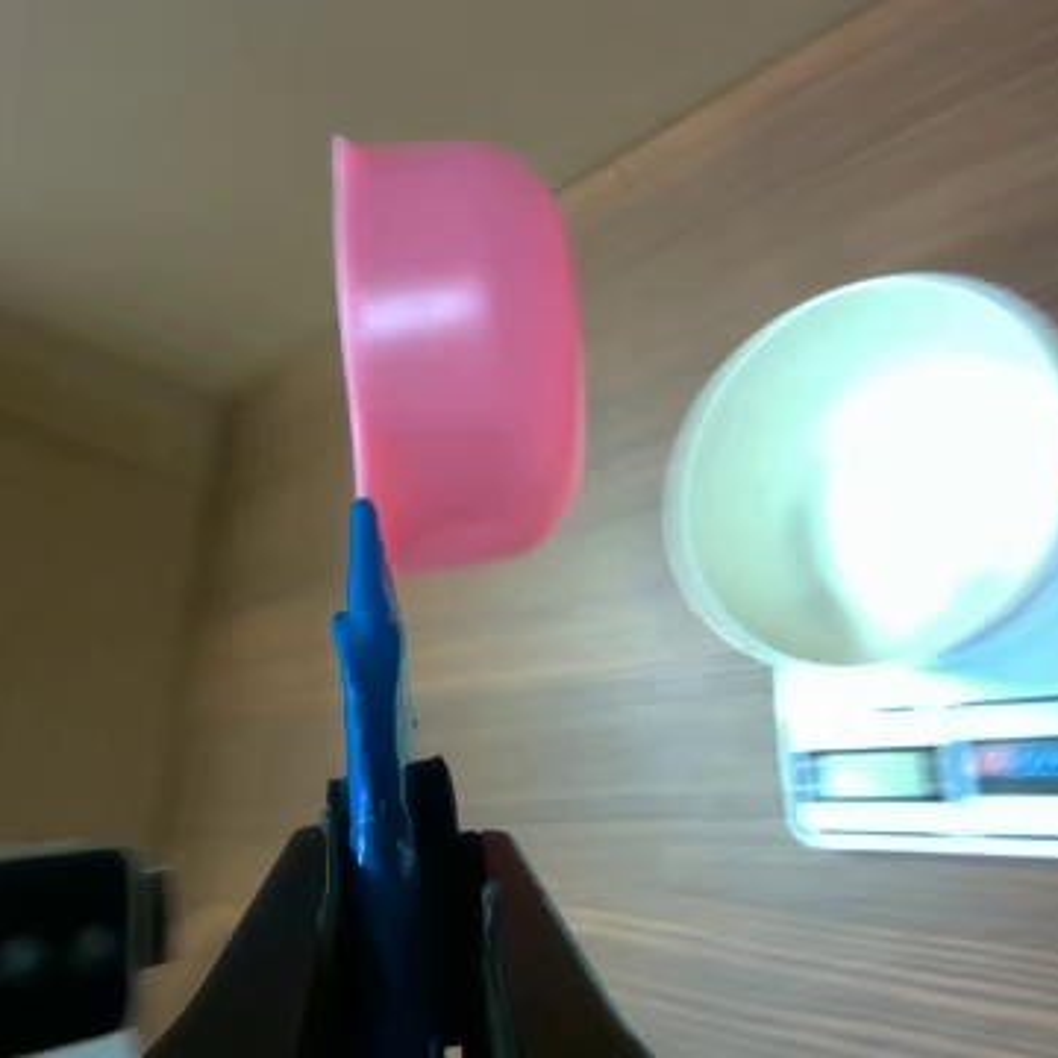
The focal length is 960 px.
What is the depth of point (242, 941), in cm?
6.9
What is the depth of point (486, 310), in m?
0.13
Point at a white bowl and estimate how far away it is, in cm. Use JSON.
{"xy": [880, 468], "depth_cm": 44.6}
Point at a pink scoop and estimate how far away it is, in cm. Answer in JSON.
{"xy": [456, 289], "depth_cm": 12.8}
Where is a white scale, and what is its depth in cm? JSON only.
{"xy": [1003, 750], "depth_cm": 39.1}
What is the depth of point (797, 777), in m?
0.46
